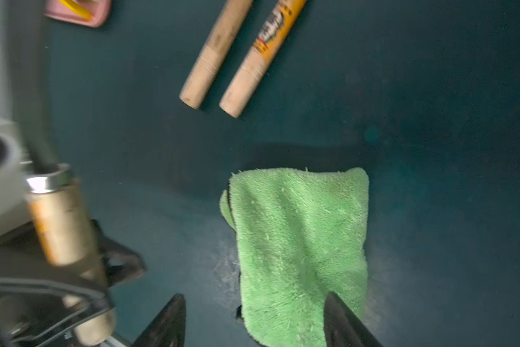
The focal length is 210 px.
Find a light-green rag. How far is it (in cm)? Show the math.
Pixel: (295, 214)
Endpoints: (240, 262), (366, 262)
Size in the image = 366 - 240 = 126 px
Real size ~ 10.2 cm
Distance = focal length * real size / size in the image = 210 * 10.2 / 126 = 17.0 cm
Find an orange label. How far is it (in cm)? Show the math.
Pixel: (276, 27)
Endpoints: (267, 19), (288, 32)
Size in the image = sqrt((288 - 267)**2 + (32 - 19)**2) = 25 px
Real size ~ 2.4 cm
Distance = focal length * real size / size in the image = 210 * 2.4 / 25 = 20.2 cm
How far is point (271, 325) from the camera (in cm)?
16.9
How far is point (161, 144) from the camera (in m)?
0.307
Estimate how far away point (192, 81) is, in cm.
24.7
